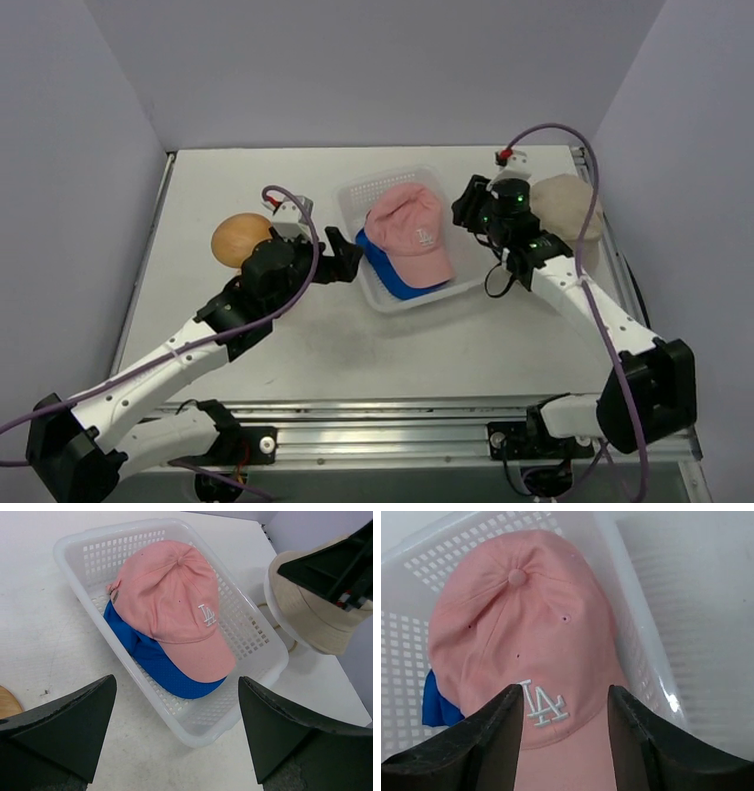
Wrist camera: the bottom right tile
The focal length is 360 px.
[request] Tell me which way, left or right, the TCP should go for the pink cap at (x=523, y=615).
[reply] Left
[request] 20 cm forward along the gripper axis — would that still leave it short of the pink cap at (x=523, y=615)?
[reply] No
